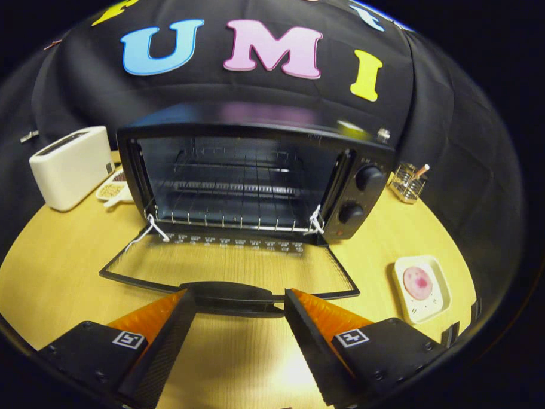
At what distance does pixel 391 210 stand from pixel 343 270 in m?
0.271

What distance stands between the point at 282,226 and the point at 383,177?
6.52 inches

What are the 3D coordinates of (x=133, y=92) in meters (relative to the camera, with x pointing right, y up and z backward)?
(-0.487, 0.501, -0.476)

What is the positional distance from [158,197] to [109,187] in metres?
0.226

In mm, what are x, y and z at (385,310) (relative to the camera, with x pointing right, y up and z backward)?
(182, -176, -217)

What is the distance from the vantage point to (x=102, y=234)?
25.2cm

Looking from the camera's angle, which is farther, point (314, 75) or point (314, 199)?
point (314, 75)

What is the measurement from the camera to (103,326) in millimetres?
48

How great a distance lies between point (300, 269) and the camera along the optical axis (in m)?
0.275

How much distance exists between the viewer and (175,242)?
0.896 ft

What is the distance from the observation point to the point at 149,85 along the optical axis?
18.94 inches

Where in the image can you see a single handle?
[233,292]

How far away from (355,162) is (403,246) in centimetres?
26.5

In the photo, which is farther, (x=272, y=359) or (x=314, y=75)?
(x=314, y=75)

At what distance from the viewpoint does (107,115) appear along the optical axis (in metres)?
0.490

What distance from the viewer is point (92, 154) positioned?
29.9 centimetres

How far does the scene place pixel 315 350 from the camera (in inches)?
2.67

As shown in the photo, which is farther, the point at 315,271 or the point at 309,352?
the point at 315,271
